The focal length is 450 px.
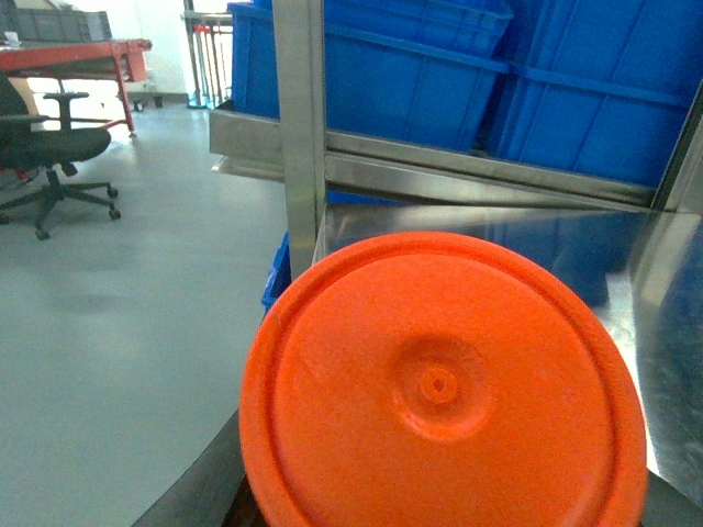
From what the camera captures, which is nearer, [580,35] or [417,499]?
[417,499]

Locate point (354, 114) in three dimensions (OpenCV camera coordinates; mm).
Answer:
(-8, -286, 797)

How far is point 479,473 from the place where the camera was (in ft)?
0.204

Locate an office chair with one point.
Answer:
(51, 149)

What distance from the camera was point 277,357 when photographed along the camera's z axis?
6.5 centimetres

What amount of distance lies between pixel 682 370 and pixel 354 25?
2.174 feet

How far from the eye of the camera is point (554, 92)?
2.358ft

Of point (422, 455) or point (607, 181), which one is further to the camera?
point (607, 181)

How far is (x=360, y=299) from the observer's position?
66 millimetres

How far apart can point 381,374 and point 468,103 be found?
2.653ft

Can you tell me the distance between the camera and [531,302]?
0.214 ft

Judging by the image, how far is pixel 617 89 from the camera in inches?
27.75

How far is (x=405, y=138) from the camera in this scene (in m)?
0.815

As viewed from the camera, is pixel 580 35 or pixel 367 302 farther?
pixel 580 35

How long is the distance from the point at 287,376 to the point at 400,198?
70.4cm

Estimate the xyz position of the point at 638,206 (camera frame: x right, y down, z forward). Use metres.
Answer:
(0.484, -0.115, 0.759)

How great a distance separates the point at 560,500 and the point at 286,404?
0.133ft

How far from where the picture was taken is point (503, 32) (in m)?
0.720

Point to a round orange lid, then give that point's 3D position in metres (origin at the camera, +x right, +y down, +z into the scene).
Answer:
(441, 383), at (0.012, 0.016, 0.065)
